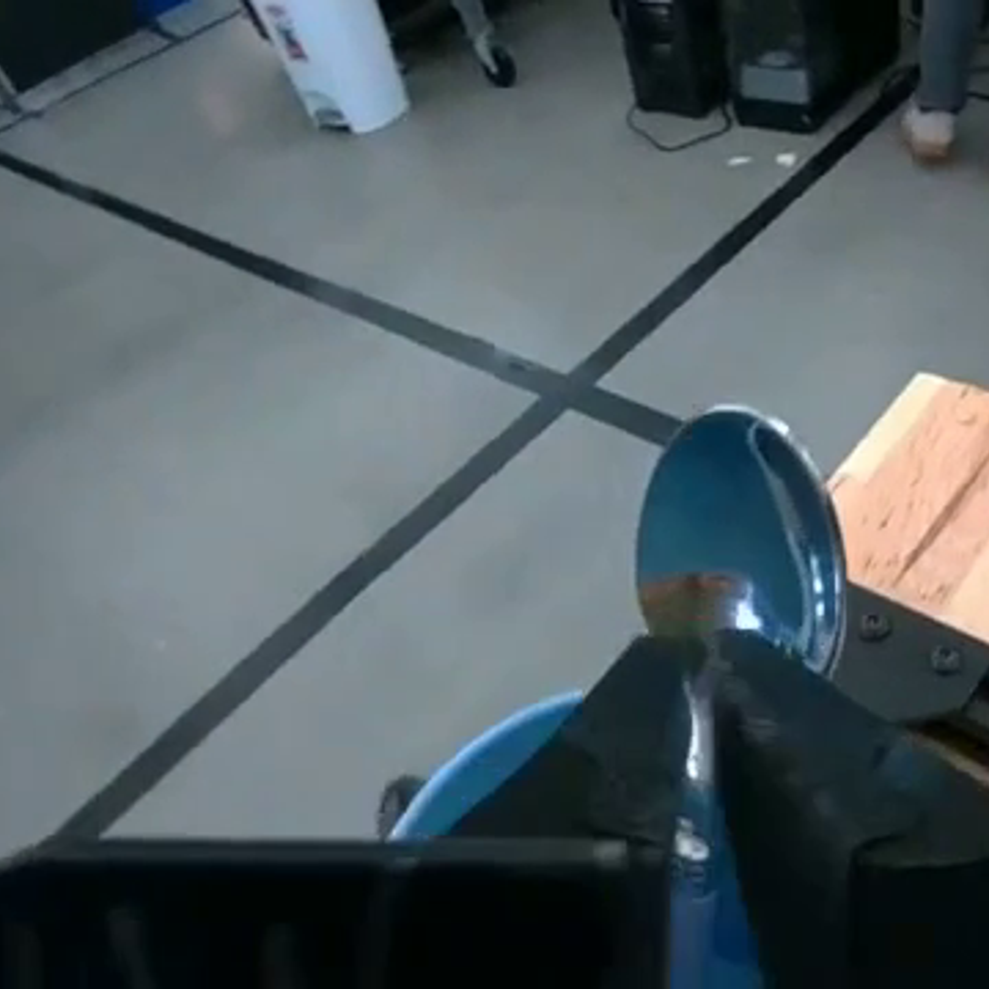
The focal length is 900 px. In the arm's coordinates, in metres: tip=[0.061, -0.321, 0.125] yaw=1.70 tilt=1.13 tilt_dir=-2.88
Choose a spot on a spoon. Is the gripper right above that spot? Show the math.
Spoon: pixel (745, 561)
Spot straight below the gripper: (829, 971)
Gap right in the image ~ 0.006 m (as if seen from straight overhead; perspective puts the point's pixel left of the landing spot)
Gap up in the image ~ 0.017 m
Image right, in the arm's axes = (cos(yaw), sin(yaw)) = (cos(1.70), sin(1.70)) = (-0.129, 0.992)
Image up, in the arm's axes = (-sin(yaw), cos(yaw)) = (-0.992, -0.129)
Move = gap right * image right + gap up * image up = 0.006 * (-0.129, 0.992) + 0.017 * (-0.992, -0.129) = (-0.018, 0.004) m
Goal = tip + move = (0.061, -0.321) + (-0.018, 0.004) = (0.043, -0.317) m
Distance to move = sqrt((-0.018)**2 + 0.004**2) = 0.018 m
Lined up (within 0.02 m)? 0.018 < 0.02, so yes
